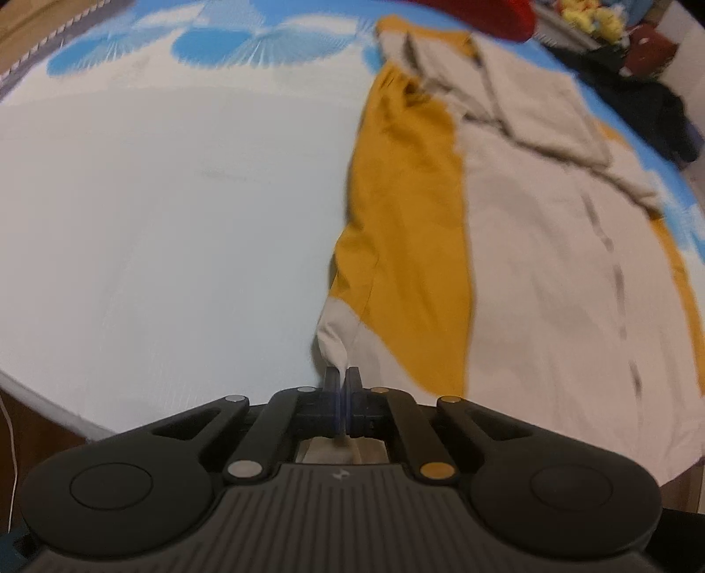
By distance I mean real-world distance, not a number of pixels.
Please compute the straight-line distance between the point at (207,310) and the point at (539,50).
=> 123.1 cm
How much is the distance from the point at (571,321) to the point at (547,483)?
=> 23.9 cm
What's the z-distance of the point at (571,321) from the camera?
=> 23.3 cm
Quick one: depth of the point at (379,60)?
=> 39.3 cm
